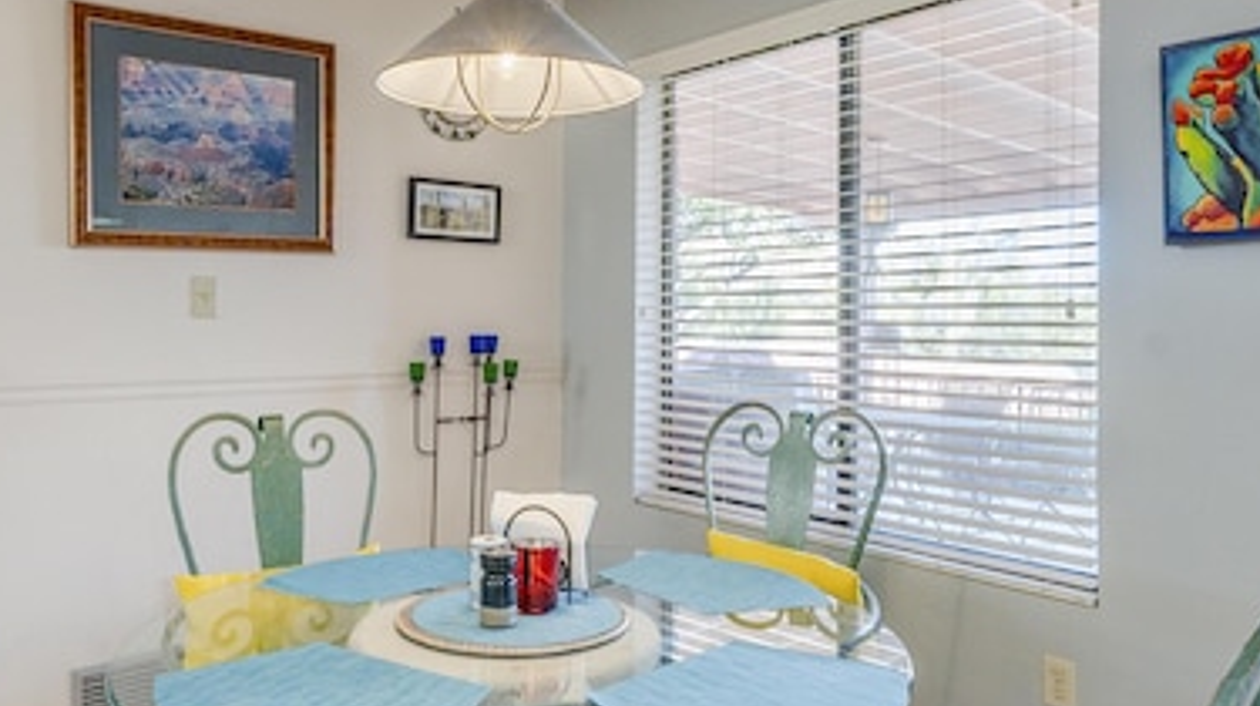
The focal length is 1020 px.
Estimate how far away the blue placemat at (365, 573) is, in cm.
198.1
